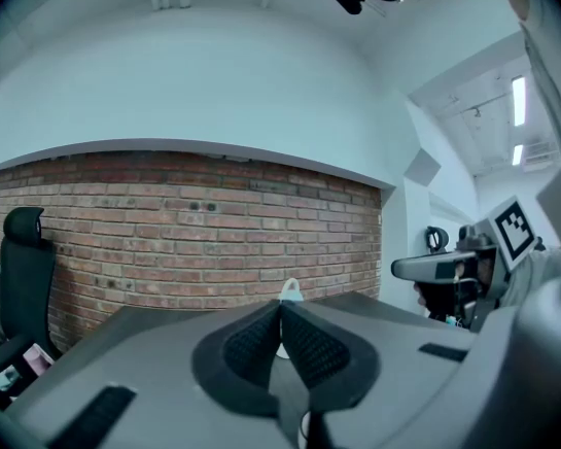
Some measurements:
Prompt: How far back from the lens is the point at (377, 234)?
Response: Approximately 0.956 metres.

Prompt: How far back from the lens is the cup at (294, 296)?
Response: Approximately 0.387 metres.

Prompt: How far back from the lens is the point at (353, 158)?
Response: Approximately 0.743 metres.

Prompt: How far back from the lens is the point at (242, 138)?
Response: Approximately 0.554 metres.

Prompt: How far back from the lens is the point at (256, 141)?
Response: Approximately 0.572 metres.

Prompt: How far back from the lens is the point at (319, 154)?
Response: Approximately 0.667 metres.

